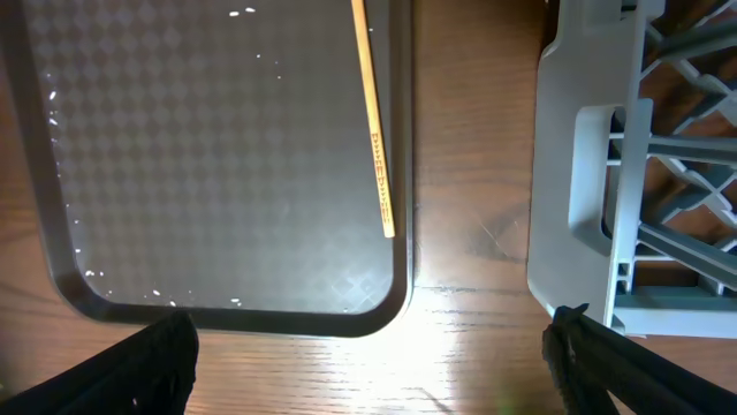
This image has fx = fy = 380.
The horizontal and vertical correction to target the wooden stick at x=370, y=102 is 0.1 inches to the right and 1.2 inches up.
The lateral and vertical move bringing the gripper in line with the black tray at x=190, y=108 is 5.1 inches to the left and 0.9 inches up.
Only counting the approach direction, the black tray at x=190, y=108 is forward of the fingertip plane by 8.0 inches.
